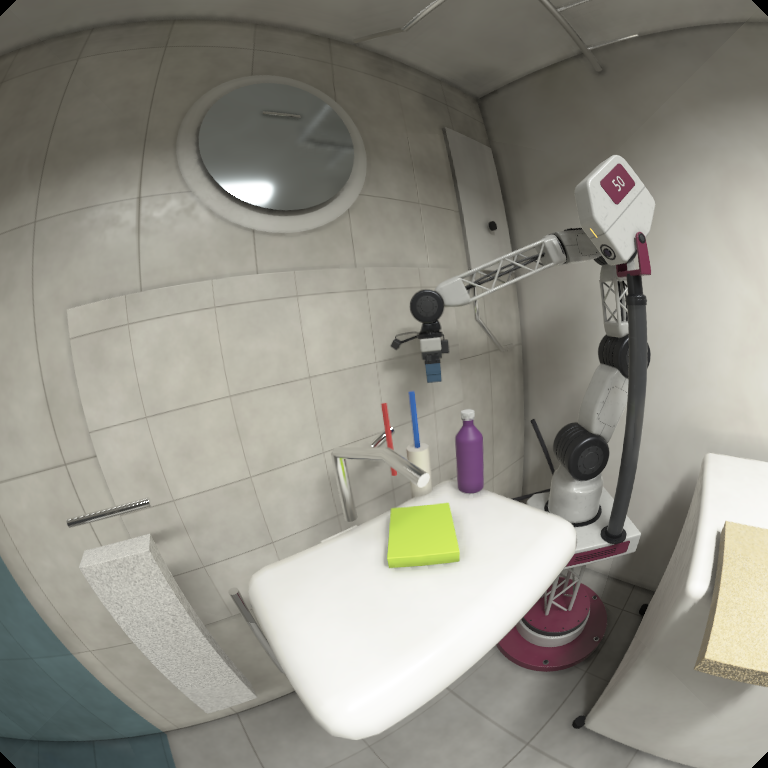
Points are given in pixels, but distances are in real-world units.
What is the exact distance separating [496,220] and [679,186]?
846 mm

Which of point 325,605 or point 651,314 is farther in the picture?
point 651,314

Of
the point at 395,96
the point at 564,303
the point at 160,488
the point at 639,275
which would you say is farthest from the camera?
the point at 564,303

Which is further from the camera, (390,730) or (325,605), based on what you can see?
(390,730)

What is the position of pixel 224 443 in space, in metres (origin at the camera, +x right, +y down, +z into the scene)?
(-0.397, 0.148, 0.721)

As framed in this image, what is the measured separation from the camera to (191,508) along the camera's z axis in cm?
67.2

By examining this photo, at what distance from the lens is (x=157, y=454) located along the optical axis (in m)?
0.620

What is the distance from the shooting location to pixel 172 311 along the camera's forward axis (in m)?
0.619

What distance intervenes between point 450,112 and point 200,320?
4.603 feet

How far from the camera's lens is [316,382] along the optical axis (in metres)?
0.859

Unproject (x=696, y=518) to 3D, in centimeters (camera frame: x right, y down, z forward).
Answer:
(84.4, 36.3, 51.3)

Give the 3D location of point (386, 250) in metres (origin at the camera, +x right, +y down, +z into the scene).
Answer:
(0.008, -0.426, 0.963)

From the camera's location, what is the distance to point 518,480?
1588 mm

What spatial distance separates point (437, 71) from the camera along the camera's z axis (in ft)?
3.190

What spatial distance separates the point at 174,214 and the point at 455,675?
1.098 metres

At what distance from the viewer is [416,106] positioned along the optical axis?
3.203ft

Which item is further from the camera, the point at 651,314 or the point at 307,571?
the point at 651,314

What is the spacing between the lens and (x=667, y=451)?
3.078 ft

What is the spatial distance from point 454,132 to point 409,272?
2.545 ft

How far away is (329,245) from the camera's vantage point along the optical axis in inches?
33.41

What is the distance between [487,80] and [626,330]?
54.69 inches

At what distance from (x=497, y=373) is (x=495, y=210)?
29.78 inches

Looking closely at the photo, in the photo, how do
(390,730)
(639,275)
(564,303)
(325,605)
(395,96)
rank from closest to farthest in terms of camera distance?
(325,605) < (639,275) < (390,730) < (395,96) < (564,303)
